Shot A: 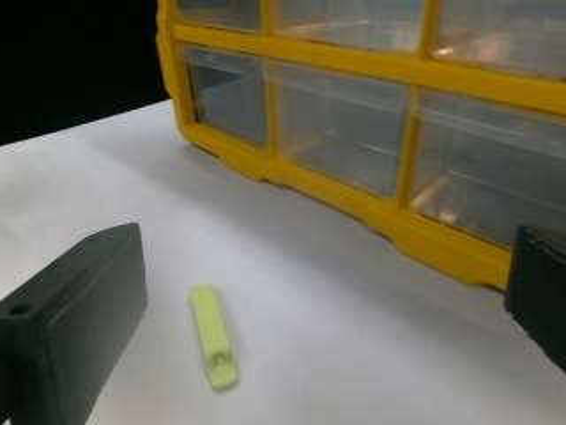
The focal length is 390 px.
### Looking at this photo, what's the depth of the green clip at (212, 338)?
around 0.19 m

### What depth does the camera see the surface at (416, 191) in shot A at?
around 0.25 m

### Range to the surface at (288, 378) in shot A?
around 0.18 m

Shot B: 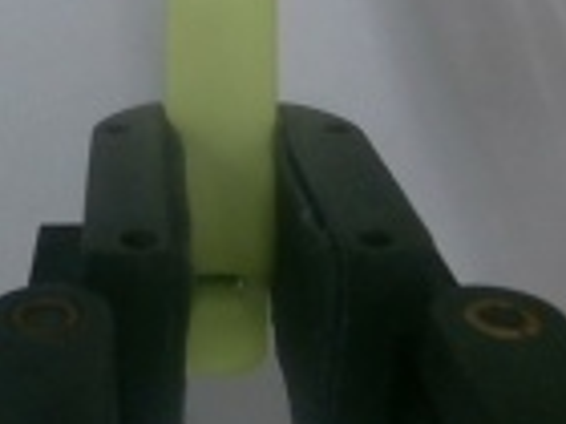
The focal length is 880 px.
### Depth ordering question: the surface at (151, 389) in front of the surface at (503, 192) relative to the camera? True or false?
true

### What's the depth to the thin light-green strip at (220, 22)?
around 0.08 m

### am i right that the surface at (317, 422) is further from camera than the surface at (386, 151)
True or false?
false

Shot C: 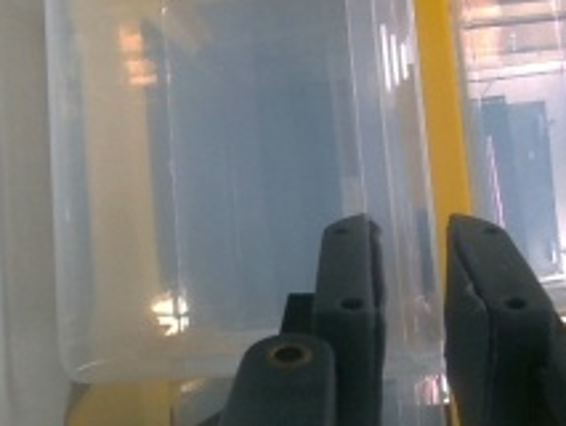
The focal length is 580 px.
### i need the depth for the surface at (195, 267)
around 0.18 m

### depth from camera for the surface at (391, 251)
around 0.09 m

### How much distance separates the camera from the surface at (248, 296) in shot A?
around 0.23 m

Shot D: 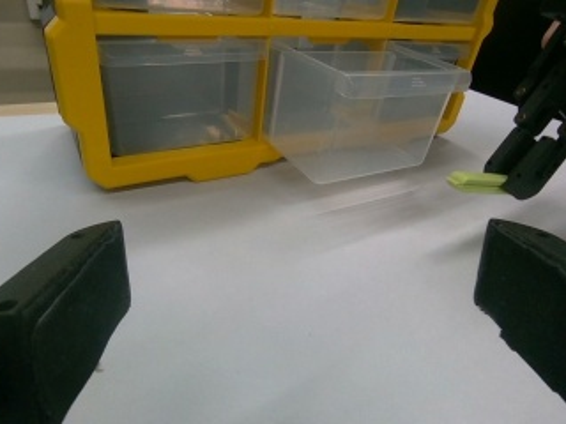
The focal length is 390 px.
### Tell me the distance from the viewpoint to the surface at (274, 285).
around 0.22 m

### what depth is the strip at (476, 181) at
around 0.25 m

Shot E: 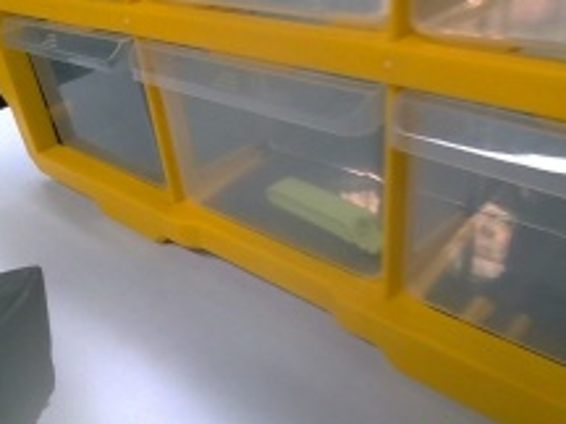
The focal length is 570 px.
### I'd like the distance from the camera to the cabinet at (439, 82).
around 0.15 m

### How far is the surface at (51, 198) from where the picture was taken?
around 0.35 m

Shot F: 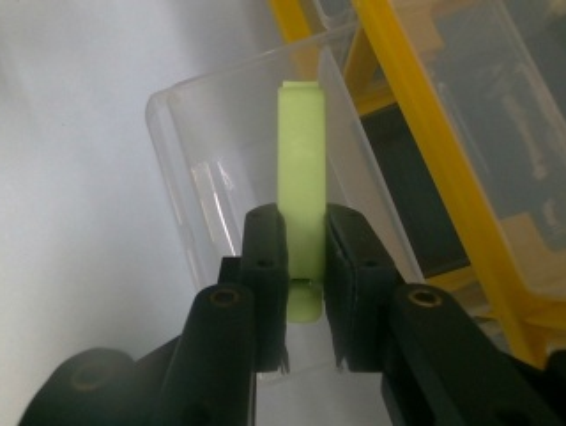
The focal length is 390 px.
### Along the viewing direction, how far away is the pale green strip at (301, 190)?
around 0.09 m

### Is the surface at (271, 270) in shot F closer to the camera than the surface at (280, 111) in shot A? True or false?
true

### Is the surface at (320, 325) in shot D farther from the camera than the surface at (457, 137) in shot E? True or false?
true

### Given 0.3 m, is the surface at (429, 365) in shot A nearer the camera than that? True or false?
true

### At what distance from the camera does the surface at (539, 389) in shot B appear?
around 0.07 m

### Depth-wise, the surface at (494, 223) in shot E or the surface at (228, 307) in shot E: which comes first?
the surface at (494, 223) in shot E

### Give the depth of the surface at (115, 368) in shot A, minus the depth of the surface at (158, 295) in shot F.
-0.05 m

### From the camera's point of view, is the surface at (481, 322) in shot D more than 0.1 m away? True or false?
true

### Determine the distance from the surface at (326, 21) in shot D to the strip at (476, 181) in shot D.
around 0.16 m

